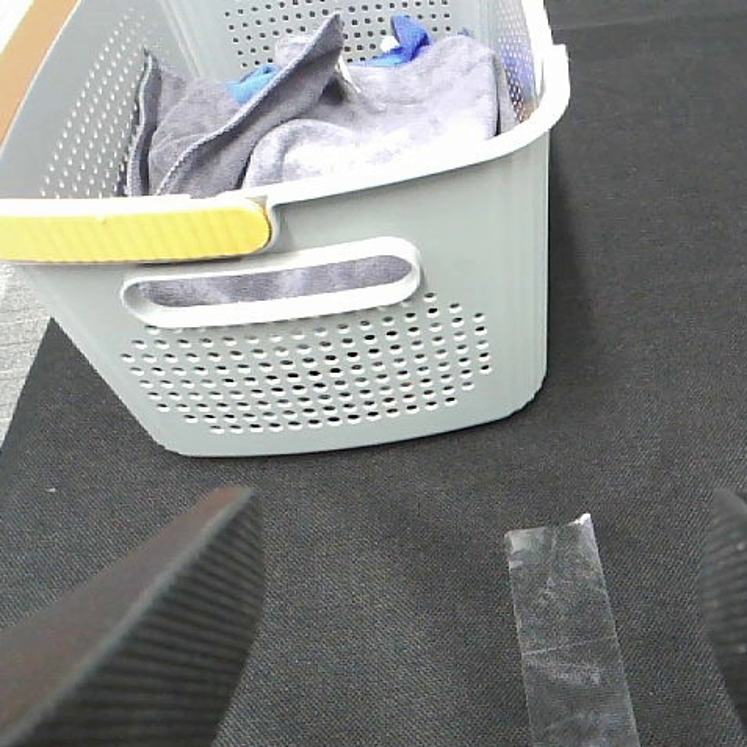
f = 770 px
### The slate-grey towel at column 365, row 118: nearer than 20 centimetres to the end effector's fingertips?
no

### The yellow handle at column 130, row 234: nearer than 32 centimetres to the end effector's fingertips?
yes

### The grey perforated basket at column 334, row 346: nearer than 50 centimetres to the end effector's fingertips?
yes

